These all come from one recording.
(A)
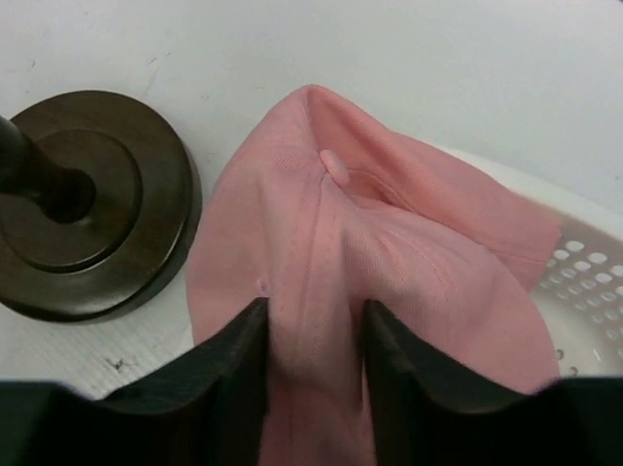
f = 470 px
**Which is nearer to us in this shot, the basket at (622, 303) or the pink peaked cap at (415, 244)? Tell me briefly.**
The pink peaked cap is in front.

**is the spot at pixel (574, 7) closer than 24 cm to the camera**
no

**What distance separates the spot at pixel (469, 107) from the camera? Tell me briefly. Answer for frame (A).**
I'd say 31.0 cm.

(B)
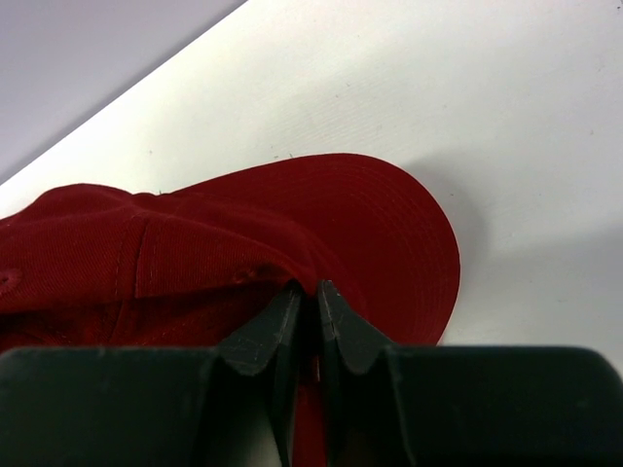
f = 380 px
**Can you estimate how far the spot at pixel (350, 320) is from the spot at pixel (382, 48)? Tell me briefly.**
It comes to 28.4 cm.

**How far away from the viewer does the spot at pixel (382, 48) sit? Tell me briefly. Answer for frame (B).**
About 31.5 cm from the camera.

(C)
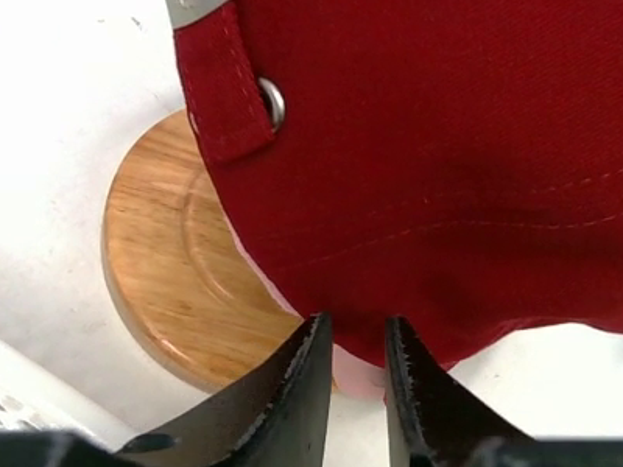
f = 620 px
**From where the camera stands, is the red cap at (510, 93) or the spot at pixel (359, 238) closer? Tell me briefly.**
The red cap at (510, 93) sits closer.

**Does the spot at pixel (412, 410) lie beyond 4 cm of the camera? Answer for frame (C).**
yes

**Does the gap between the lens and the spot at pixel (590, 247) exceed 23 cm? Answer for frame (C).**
no

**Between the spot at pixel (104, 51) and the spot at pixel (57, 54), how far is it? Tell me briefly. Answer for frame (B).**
Around 4.5 cm, point to point.

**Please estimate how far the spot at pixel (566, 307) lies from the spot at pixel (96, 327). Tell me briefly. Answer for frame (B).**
The distance is about 27.6 cm.

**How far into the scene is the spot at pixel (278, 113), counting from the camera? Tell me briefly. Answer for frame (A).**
About 17.1 cm.

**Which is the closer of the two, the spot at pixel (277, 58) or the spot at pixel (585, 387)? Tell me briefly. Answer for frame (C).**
Pretty sure it's the spot at pixel (277, 58).

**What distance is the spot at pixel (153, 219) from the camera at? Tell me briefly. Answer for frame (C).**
Depth: 27.0 cm.

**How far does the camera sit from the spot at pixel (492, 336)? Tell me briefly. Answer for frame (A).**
The spot at pixel (492, 336) sits about 17.0 cm away.

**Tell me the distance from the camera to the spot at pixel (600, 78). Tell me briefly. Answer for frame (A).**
About 30.8 cm.

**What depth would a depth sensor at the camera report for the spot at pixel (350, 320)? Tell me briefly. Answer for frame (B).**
Looks like 9.7 cm.

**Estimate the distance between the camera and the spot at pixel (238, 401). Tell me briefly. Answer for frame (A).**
The depth is 8.6 cm.

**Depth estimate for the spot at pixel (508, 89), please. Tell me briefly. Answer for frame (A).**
About 31.1 cm from the camera.

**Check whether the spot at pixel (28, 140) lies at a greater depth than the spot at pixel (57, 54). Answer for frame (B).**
yes

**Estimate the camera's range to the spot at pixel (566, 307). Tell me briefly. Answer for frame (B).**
Depth: 25.4 cm.

